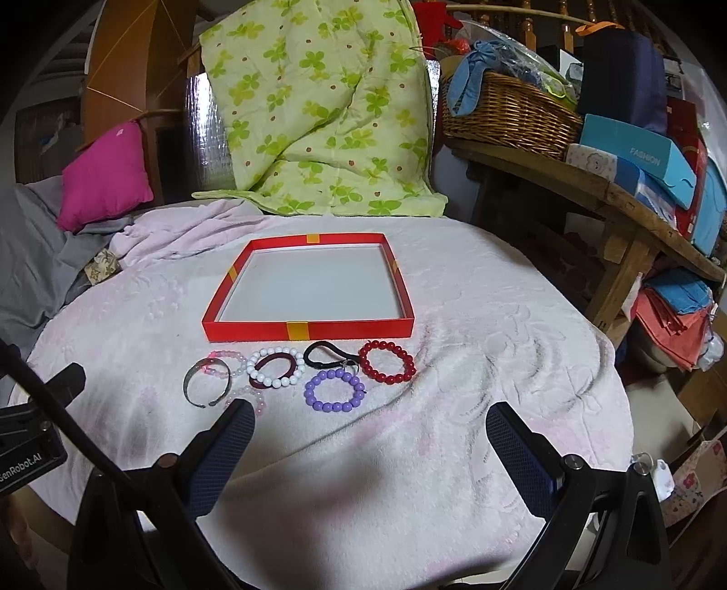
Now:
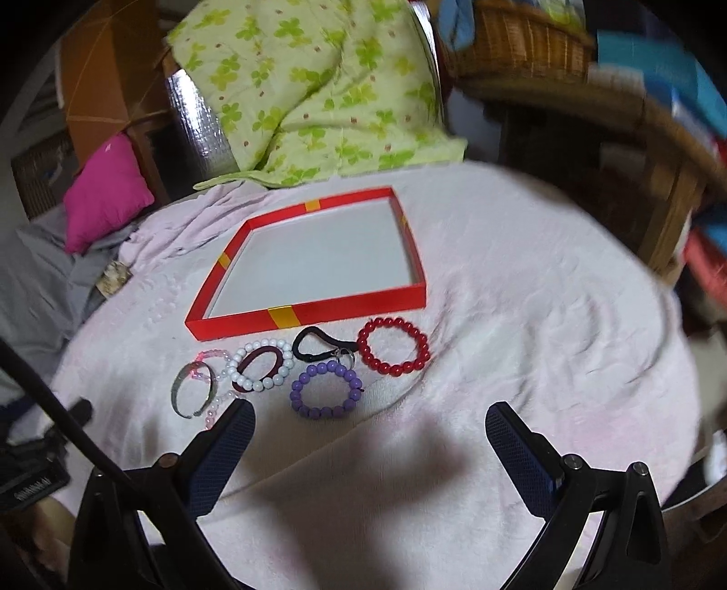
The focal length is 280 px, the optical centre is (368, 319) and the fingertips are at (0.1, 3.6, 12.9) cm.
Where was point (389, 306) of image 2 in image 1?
[383, 332]
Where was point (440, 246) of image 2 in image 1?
[420, 290]
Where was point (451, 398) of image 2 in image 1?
[431, 402]
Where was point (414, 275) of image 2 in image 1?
[402, 310]
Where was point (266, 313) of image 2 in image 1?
[284, 325]
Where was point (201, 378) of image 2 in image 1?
[215, 374]
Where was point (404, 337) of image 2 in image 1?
[394, 357]
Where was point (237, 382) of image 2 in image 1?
[257, 378]
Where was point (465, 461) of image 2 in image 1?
[443, 446]
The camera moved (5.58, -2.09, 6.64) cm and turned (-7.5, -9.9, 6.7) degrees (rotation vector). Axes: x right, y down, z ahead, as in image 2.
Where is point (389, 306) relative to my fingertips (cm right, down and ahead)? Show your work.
Match in image 1: (383, 332)
Lens distortion: small
Corrected for the turn = (383, 332) rotated by (7.5, 9.9, -6.7) degrees = (432, 290)
Shift in x = 432 - 389 = 43 px
Pixels from centre = 432 - 368 = 64 px
Depth = (focal length · move right - pixels from centre · move ahead) / shift = (280 · 5.58 - 64 · 6.64) / 43 = (1562.4 - 424.96) / 43 = 1137.44 / 43 = 26.5 cm
Right of the camera = (x - centre x) · depth / focal length = (389 - 368) · 26.5 / 280 = 2.0 cm
Down from the camera = (y - centre y) · depth / focal length = (306 - 319) · 26.5 / 280 = -1.2 cm
Offset = (right, down, depth) - fingertips = (2.0, -1.2, 26.5) - (0.1, 3.6, 12.9) = (1.9, -4.8, 13.6) cm
Between the fingers? no
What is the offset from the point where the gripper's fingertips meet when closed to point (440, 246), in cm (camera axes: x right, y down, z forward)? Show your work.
Match in image 1: (420, 290)
Lens distortion: too large to triangulate
Depth ≈ 34.4 cm
Right of the camera ≈ 9.3 cm
Down from the camera ≈ -9.5 cm
Offset = (right, down, depth) - fingertips = (9.3, -9.5, 34.4) - (0.1, 3.6, 12.9) = (9.2, -13.1, 21.5) cm
Between the fingers? no
